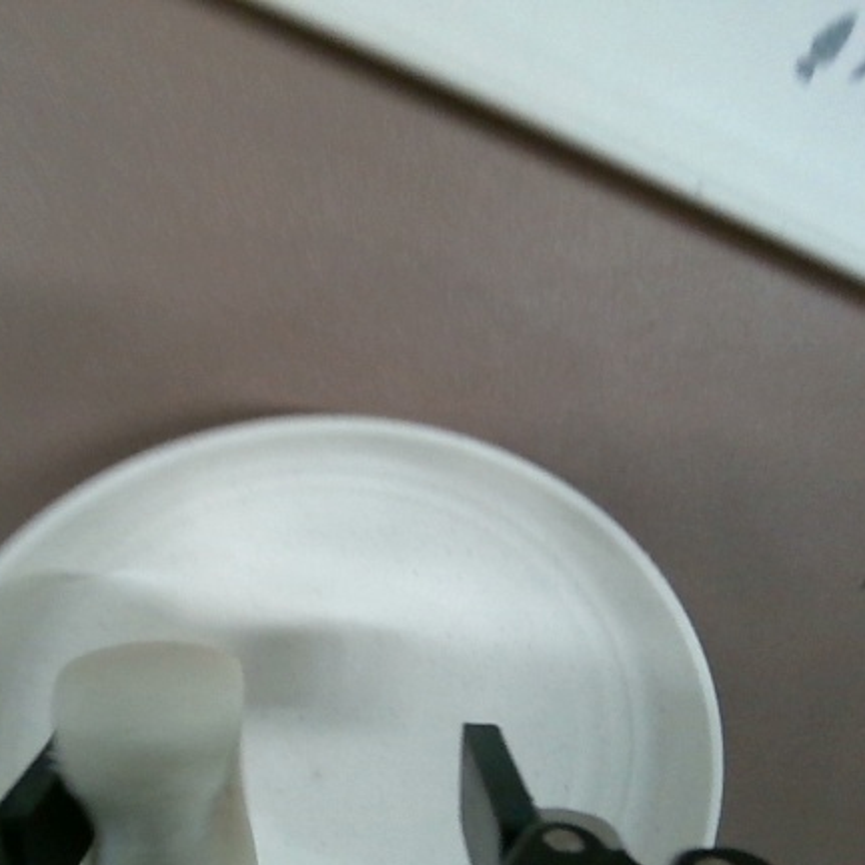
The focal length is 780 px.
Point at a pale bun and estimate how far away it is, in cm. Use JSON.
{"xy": [155, 803], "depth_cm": 13.4}
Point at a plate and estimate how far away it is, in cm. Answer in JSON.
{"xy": [481, 581], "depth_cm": 19.2}
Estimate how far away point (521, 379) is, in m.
0.19
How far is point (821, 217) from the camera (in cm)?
18.3
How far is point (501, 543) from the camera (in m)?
0.19
